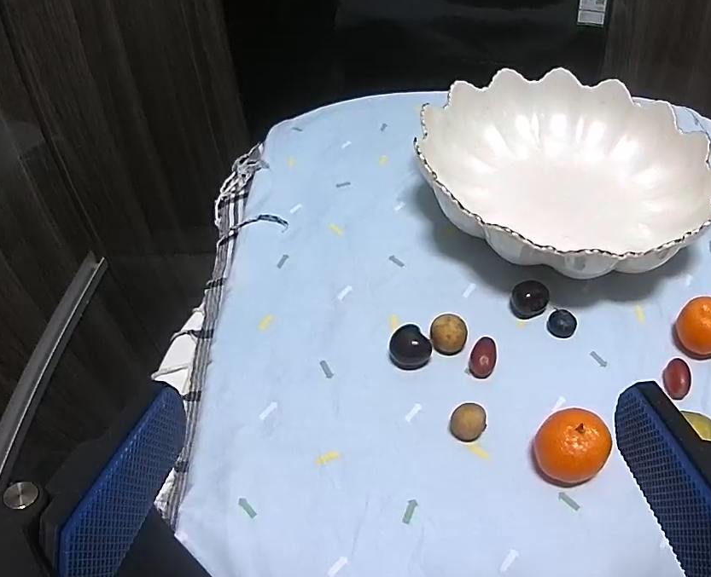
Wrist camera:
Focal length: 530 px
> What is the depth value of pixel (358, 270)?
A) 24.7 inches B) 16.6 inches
B
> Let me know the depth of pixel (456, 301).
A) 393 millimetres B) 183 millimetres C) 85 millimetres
A
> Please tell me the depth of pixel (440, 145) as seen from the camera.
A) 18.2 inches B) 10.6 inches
A
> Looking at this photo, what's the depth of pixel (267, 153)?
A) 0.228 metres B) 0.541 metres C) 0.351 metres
B
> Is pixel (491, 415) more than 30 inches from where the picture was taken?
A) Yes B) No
B
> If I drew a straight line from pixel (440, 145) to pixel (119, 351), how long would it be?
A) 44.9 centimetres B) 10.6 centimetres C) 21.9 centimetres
A
